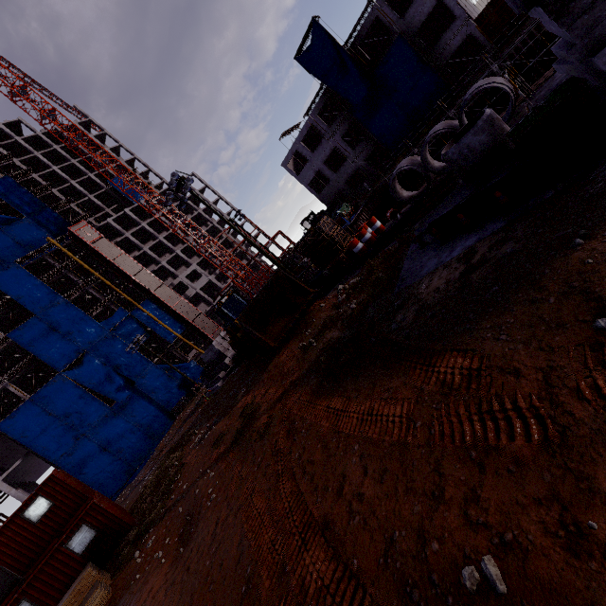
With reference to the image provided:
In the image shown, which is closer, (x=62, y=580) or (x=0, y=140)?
(x=62, y=580)

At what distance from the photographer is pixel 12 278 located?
4234 centimetres

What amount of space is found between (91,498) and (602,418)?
2262 cm

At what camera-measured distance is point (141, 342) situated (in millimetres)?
41000

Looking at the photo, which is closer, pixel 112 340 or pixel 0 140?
pixel 112 340

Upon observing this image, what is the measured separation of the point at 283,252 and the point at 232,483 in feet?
204

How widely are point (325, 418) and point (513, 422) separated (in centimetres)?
415

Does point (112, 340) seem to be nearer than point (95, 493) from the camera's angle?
No

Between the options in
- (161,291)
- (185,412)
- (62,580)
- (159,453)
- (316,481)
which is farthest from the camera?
(161,291)

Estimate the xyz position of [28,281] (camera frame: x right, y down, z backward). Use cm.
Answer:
(-3907, -304, -4319)

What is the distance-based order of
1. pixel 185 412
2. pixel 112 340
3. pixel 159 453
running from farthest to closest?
pixel 112 340 > pixel 185 412 > pixel 159 453

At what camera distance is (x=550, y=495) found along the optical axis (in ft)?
8.41

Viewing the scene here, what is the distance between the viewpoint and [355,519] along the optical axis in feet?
13.5

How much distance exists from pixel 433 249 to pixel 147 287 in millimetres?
51352

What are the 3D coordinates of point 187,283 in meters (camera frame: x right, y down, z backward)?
(-22.02, -3.69, -57.53)

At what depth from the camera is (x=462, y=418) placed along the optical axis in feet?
12.4

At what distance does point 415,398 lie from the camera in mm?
4766

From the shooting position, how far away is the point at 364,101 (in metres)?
32.6

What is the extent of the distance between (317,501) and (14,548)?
19372mm

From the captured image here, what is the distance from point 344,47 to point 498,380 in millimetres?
38246

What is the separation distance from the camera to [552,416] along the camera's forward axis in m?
2.96

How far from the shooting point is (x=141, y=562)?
10.8 m

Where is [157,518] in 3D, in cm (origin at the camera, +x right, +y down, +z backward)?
(-627, 929, -1306)
